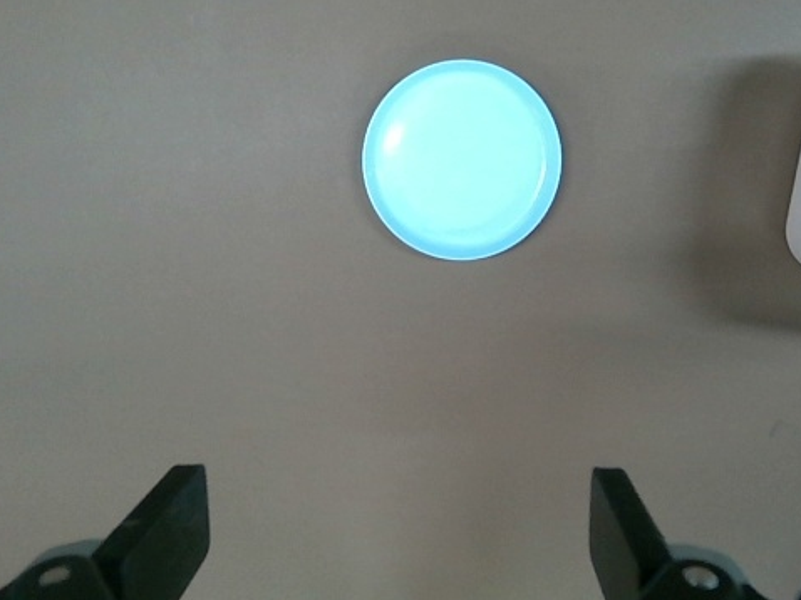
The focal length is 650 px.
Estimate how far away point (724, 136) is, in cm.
61.4
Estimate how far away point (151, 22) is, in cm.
61.9
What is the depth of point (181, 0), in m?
0.615
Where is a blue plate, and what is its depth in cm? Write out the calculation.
Location: (461, 146)
Edge pixels: (362, 160), (560, 160)
Apparent size = 560 − 362 = 198 px
Actual size ≈ 18.6 cm
Distance = focal length × actual size / apparent size = 650 × 18.6 / 198 = 61.1 cm
